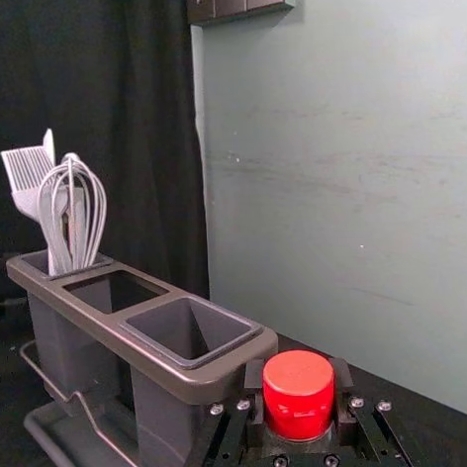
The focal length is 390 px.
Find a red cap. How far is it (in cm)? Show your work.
Pixel: (298, 388)
Opposite edges: (298, 349), (301, 441)
Size in pixels = sqrt((301 - 298)^2 + (441 - 349)^2) = 92 px
True size: about 3.0 cm
Distance from the camera = focal length * true size / size in pixels = 390 * 3.0 / 92 = 12.7 cm
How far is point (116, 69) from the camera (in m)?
0.803
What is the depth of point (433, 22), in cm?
58.4
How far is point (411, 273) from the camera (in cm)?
70.1
